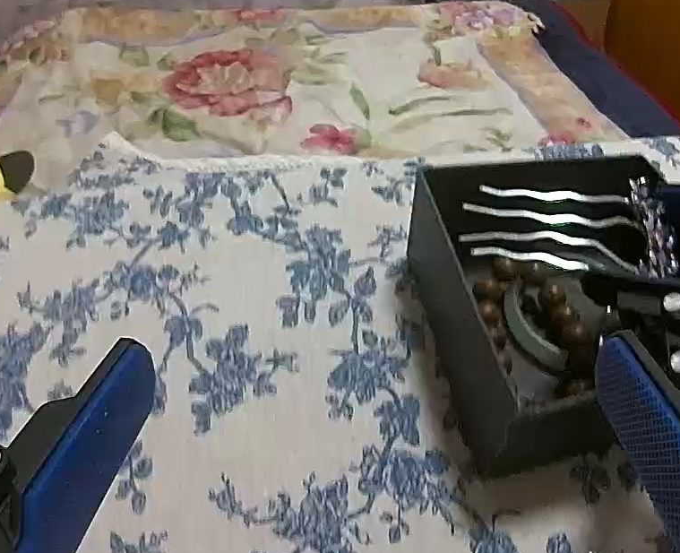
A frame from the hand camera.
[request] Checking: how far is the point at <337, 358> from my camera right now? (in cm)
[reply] 24.1 centimetres
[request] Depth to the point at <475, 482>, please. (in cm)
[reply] 20.0 centimetres
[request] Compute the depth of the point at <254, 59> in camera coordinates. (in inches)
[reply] 42.0 inches
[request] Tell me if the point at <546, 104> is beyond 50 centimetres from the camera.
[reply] yep
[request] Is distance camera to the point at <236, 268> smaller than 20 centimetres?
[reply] nope
